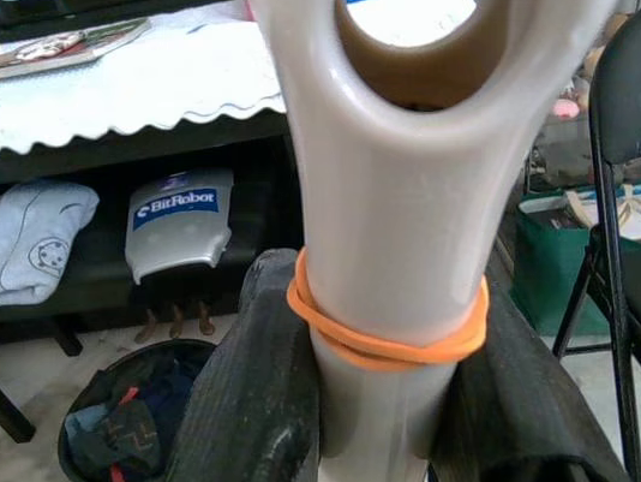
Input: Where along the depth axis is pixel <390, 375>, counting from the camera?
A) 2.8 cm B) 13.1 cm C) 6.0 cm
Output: C) 6.0 cm
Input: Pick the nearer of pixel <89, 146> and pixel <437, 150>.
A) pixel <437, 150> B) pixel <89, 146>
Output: A) pixel <437, 150>
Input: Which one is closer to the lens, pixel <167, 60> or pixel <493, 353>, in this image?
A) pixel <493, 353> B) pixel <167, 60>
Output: A) pixel <493, 353>
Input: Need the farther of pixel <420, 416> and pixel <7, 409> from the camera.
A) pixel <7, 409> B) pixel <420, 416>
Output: A) pixel <7, 409>
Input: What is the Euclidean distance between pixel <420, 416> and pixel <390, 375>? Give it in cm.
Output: 1.1 cm.
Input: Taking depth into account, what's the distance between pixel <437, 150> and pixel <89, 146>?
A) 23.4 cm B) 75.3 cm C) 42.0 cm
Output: B) 75.3 cm
